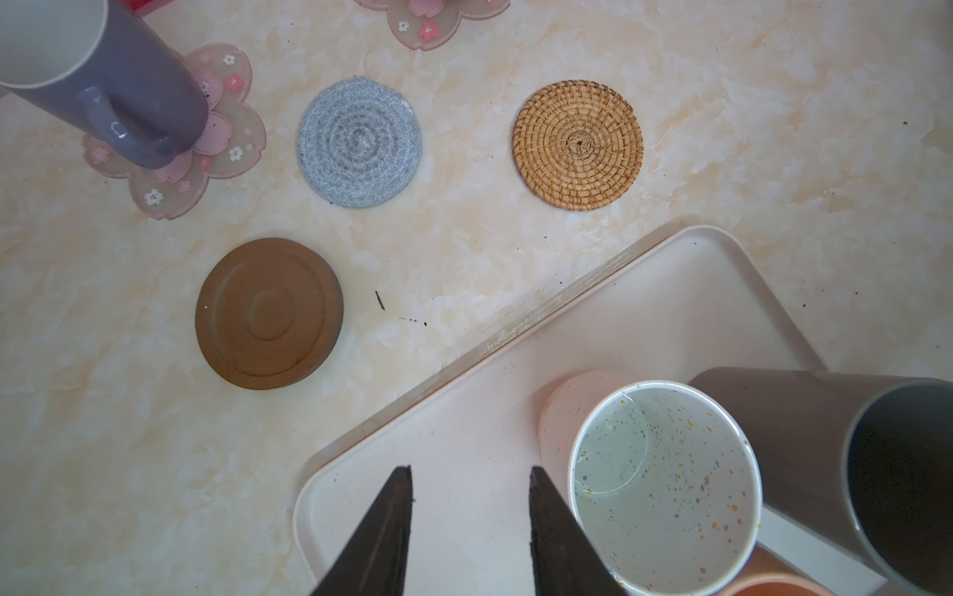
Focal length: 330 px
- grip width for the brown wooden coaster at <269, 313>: 11 cm
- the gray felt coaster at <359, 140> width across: 10 cm
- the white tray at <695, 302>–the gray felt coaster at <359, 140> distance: 30 cm
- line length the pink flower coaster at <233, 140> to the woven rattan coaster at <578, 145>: 29 cm
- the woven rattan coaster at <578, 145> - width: 11 cm
